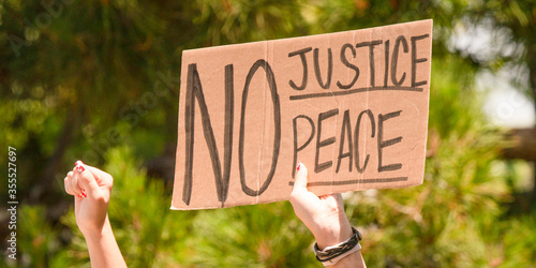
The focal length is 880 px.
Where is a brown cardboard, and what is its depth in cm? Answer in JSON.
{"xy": [296, 112], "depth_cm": 143.6}
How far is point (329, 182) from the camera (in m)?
1.385
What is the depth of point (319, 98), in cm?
142.3
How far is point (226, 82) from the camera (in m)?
1.480
